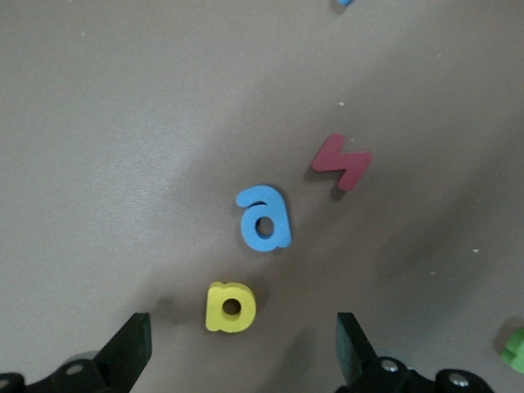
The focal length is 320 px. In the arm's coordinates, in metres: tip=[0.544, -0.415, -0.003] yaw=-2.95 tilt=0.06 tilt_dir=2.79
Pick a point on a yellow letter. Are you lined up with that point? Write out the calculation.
Yellow letter: pixel (226, 322)
Where the gripper would land: (244, 318)
Error right in the picture: about -0.009 m
Error up in the picture: about -0.001 m
Picture right, in the arm's axes = (cos(yaw), sin(yaw)) = (cos(-2.95), sin(-2.95)) = (-0.982, -0.190)
Picture up, in the arm's axes = (-sin(yaw), cos(yaw)) = (0.190, -0.982)
Move = error right * picture right + error up * picture up = -0.009 * (-0.982, -0.190) + (-0.001) * (0.190, -0.982) = (0.009, 0.003) m
New position = tip + move = (0.544, -0.415) + (0.009, 0.003) = (0.553, -0.412) m
Distance to move = sqrt(0.009^2 + 0.003^2) = 0.009 m
Lined up (within 0.02 m)? 0.009 < 0.02, so yes
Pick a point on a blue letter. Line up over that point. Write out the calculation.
Blue letter: pixel (263, 201)
Where the gripper would land: (244, 318)
Error right in the picture: about 0.011 m
Error up in the picture: about 0.062 m
Picture right, in the arm's axes = (cos(yaw), sin(yaw)) = (cos(-2.95), sin(-2.95)) = (-0.982, -0.190)
Picture up, in the arm's axes = (-sin(yaw), cos(yaw)) = (0.190, -0.982)
Move = error right * picture right + error up * picture up = 0.011 * (-0.982, -0.190) + 0.062 * (0.190, -0.982) = (0.001, -0.063) m
New position = tip + move = (0.544, -0.415) + (0.001, -0.063) = (0.545, -0.478) m
Distance to move = sqrt(0.001^2 + (-0.063)^2) = 0.063 m
Already lined up (within 0.02 m)? 0.063 >= 0.02, so no
